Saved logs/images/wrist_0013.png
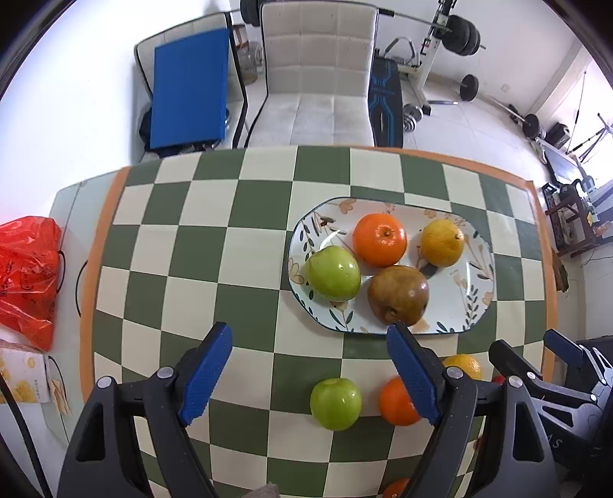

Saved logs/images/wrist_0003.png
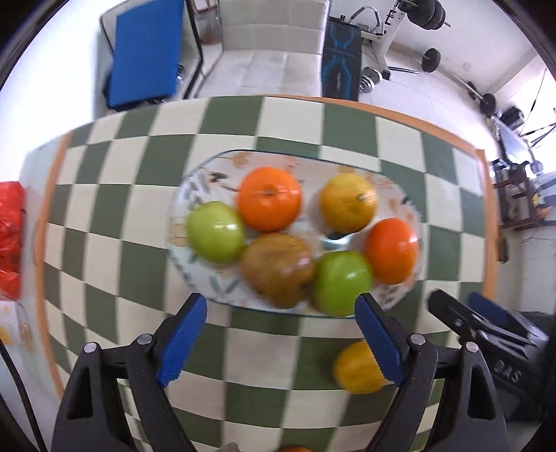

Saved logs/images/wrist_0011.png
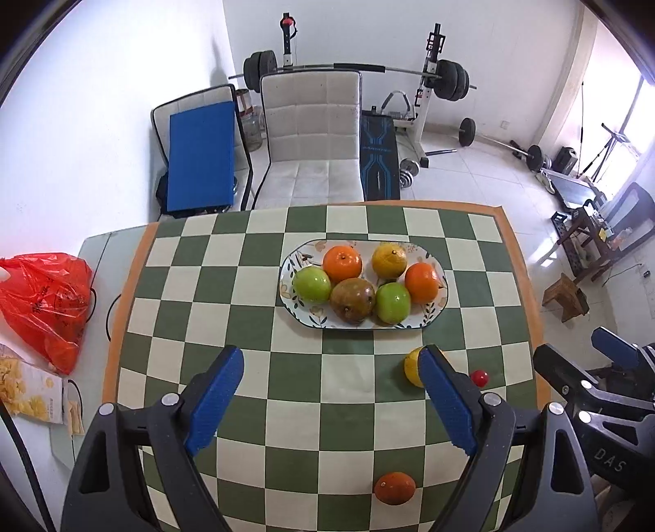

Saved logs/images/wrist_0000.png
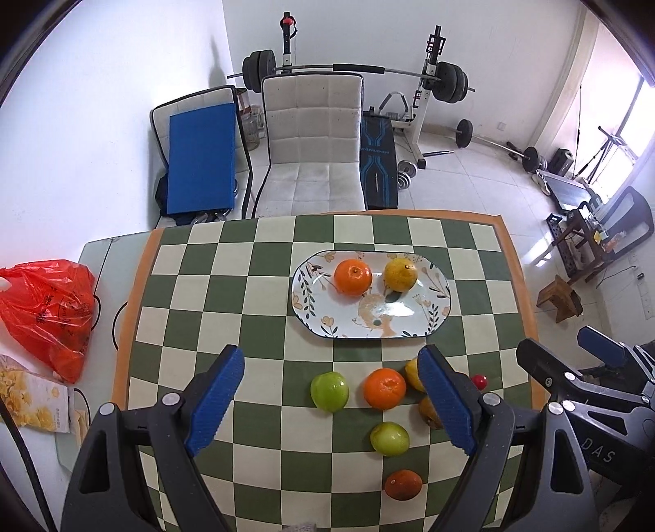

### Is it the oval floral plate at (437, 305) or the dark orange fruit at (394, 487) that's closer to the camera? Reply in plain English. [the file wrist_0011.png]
The dark orange fruit, by the look of it.

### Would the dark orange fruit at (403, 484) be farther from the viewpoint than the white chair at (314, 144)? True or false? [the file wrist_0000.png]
false

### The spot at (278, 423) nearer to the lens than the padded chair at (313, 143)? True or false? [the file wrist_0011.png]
true

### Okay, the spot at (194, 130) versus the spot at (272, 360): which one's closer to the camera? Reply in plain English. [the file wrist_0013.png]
The spot at (272, 360) is closest.

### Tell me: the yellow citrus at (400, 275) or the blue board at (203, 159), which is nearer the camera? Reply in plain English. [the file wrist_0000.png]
the yellow citrus

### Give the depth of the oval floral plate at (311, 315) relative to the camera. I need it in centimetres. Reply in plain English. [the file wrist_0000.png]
Roughly 40.4 cm.

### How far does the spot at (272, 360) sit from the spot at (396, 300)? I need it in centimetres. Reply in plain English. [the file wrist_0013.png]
Just about 15.5 cm.

